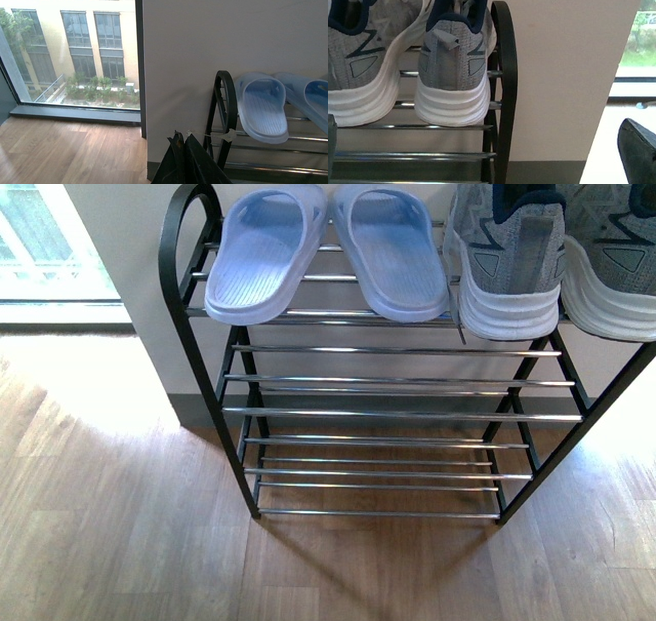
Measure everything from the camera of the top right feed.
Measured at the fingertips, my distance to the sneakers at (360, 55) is 254mm.
